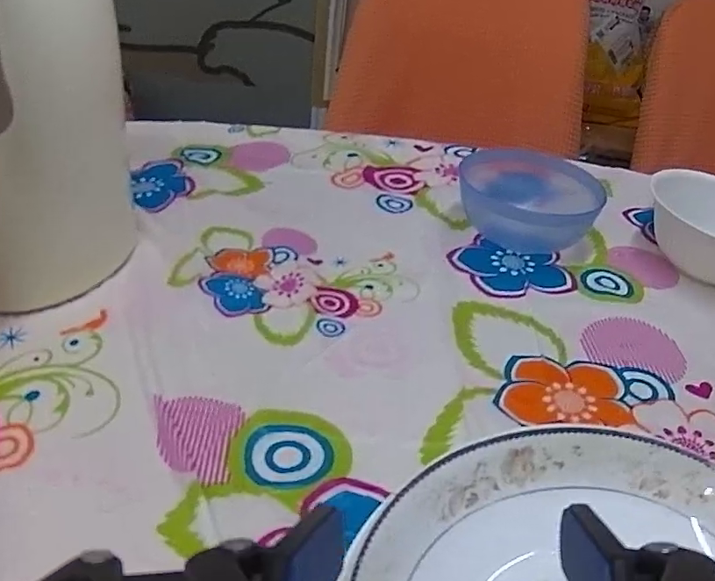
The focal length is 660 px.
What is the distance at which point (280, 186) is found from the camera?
47.8 cm

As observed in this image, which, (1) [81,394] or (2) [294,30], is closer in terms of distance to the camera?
(1) [81,394]

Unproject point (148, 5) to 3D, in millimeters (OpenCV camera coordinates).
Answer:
(-528, -691, 1430)

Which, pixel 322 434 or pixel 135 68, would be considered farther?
pixel 135 68

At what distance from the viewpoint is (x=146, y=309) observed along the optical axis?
0.352m

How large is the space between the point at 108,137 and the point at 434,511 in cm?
27.1

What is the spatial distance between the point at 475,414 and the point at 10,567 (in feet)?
0.715

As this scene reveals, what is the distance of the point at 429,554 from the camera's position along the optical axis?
19.9 centimetres

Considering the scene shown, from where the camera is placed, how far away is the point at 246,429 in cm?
28.5

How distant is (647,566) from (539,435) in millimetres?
134

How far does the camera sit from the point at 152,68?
1.521 m

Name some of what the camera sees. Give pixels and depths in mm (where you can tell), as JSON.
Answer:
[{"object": "table", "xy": [294, 390], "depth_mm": 305}, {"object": "plates", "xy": [539, 478], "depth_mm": 224}, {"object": "translucent blue plastic bowl", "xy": [531, 197]}]

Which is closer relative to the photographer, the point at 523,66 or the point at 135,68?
the point at 523,66

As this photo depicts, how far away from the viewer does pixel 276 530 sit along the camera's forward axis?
0.242 m

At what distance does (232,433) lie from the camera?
282 mm

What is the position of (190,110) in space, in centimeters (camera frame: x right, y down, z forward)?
(-43.0, -45.5, 157.5)

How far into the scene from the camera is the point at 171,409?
0.293m

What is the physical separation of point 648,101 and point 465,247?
2.157ft
